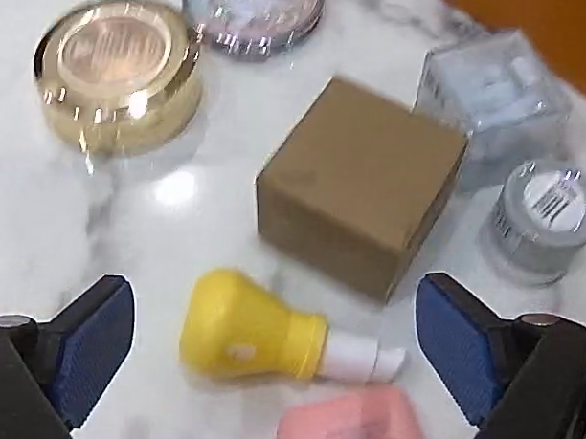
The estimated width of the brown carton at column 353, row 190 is 59 millimetres.
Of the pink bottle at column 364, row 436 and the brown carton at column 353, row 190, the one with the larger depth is the brown carton.
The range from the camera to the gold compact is 290 millimetres.
